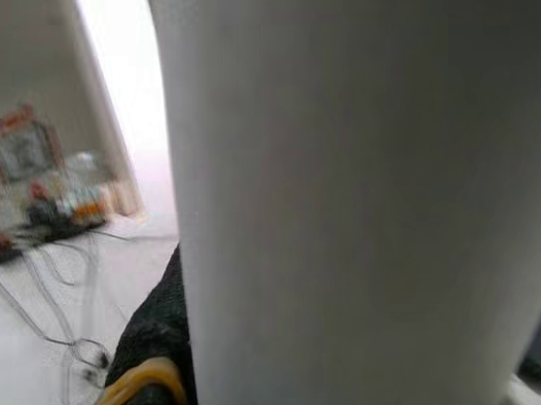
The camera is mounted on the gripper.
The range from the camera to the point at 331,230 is 4.4 centimeters.
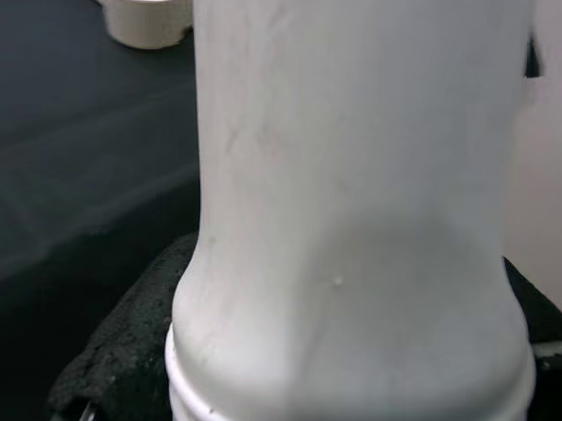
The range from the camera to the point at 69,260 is 16.4 centimeters.
